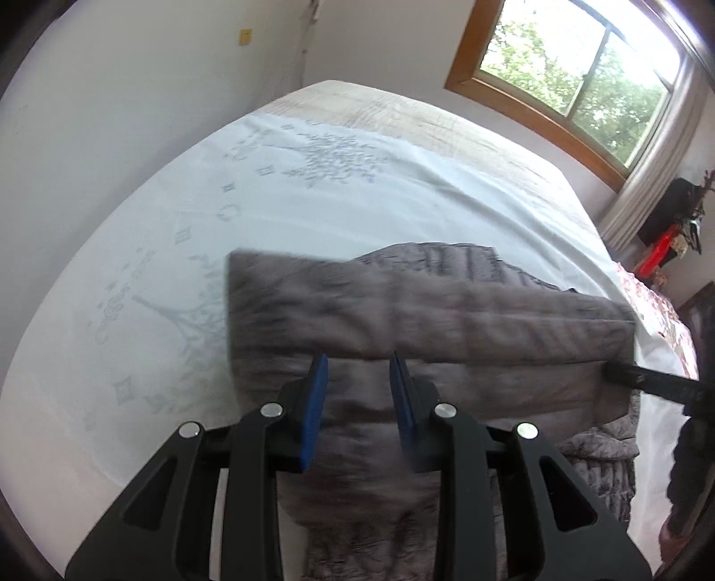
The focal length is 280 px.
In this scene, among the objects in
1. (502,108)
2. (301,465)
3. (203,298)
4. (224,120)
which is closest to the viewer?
(301,465)

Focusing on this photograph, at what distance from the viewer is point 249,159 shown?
0.380 m

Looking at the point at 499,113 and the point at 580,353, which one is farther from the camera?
the point at 499,113

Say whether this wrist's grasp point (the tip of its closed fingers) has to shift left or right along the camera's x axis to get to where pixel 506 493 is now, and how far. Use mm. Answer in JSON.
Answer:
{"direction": "right", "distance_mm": 42}

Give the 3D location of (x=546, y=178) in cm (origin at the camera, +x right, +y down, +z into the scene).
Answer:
(56.3, -34.4, 63.7)

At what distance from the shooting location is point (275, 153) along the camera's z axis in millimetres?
400

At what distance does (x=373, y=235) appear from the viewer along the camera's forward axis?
32.5 centimetres

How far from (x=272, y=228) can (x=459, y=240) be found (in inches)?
9.30

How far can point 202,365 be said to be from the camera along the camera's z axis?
0.205 metres

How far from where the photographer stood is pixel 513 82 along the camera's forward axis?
120.2cm

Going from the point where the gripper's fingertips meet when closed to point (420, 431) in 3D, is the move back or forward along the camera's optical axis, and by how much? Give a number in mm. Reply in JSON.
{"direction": "back", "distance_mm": 59}

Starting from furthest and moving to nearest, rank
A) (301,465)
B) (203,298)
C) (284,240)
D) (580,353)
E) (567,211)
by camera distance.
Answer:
1. (567,211)
2. (284,240)
3. (203,298)
4. (580,353)
5. (301,465)

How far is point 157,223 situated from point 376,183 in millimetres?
315

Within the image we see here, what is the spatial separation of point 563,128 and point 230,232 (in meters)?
2.042

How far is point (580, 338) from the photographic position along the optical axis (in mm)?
194

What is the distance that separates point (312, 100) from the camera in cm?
59.8

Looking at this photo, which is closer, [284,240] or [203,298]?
[203,298]

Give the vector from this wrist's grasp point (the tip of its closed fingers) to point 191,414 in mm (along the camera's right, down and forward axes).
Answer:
(-137, 64, 47)

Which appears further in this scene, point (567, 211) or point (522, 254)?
point (567, 211)

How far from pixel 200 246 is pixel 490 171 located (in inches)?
22.92

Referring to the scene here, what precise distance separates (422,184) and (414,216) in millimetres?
93

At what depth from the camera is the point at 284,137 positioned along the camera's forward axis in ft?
1.430

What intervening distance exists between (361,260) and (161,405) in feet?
0.804

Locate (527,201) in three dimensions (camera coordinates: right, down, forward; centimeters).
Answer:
(35.2, -19.1, 47.7)

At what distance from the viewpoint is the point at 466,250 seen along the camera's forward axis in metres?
0.306

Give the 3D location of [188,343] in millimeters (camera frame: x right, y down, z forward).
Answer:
(-155, 46, 213)

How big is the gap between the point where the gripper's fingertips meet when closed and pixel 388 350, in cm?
3.9
